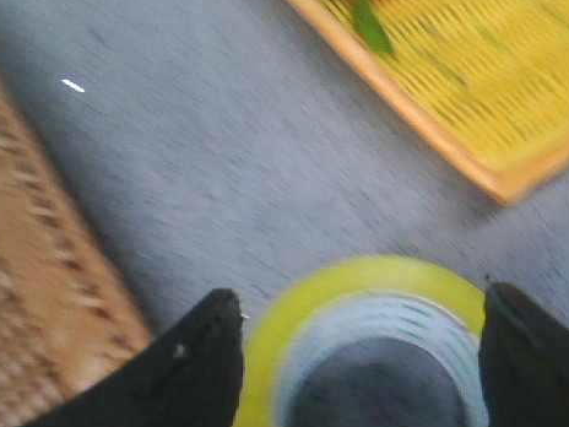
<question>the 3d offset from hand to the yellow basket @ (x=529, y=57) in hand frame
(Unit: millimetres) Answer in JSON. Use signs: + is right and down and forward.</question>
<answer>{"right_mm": 105, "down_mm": -17, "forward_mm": 268}</answer>
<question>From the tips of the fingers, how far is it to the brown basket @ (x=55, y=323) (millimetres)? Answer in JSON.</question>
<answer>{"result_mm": 180}</answer>
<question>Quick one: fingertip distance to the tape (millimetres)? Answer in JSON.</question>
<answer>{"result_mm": 122}</answer>
